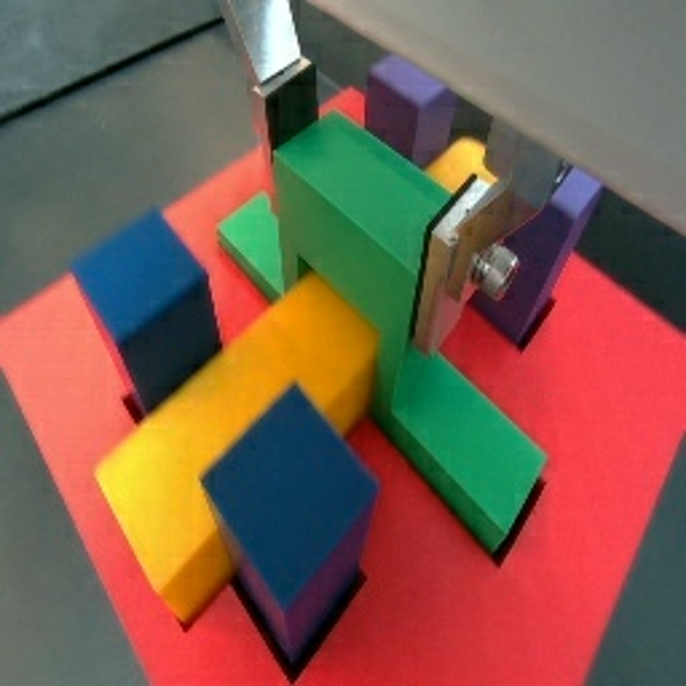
**Question:** Please tell me the depth of the spot at pixel column 365, row 620 as seen from the camera. A rough figure will do.
**Answer:** It's 5 inches away.

**Question:** Please tell me the depth of the spot at pixel column 668, row 255 as seen from the camera. A rough figure will do.
**Answer:** It's 10 inches away.

**Question:** Please tell me the depth of the spot at pixel column 547, row 577 as seen from the camera. A rough figure will do.
**Answer:** It's 6 inches away.

**Question:** Please tell me the depth of the spot at pixel column 320, row 288 as seen from the camera. A rough figure will do.
**Answer:** It's 6 inches away.

**Question:** Please tell me the depth of the spot at pixel column 81, row 49 as seen from the camera. A rough figure will do.
**Answer:** It's 14 inches away.

